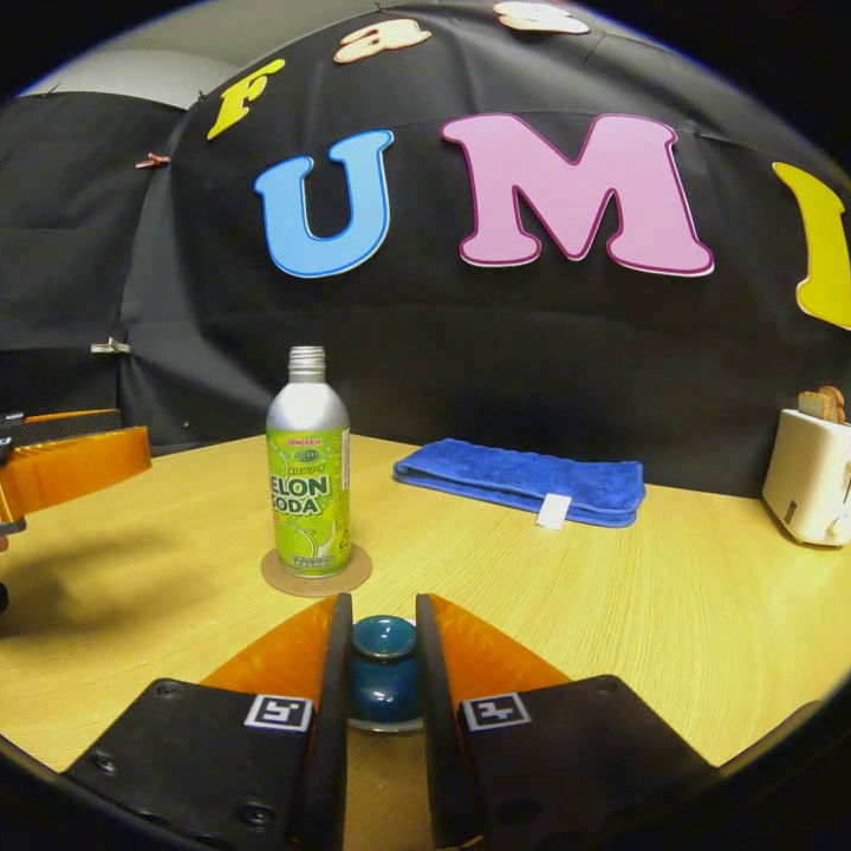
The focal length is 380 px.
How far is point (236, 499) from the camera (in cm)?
43.1
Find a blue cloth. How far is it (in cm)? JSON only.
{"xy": [507, 476], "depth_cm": 47.3}
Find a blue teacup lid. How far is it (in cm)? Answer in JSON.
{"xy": [382, 634], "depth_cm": 11.1}
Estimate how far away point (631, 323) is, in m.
0.407
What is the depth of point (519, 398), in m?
0.546
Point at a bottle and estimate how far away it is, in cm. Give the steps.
Position in the image: (303, 427)
Edge pixels: (269, 462), (348, 461)
Apparent size = √((348 − 269)² + (462 − 461)²) = 79 px
Physical size ≈ 5.6 cm
Distance from the camera = focal length × physical size ÷ apparent size = 380 × 5.6 ÷ 79 = 26.9 cm
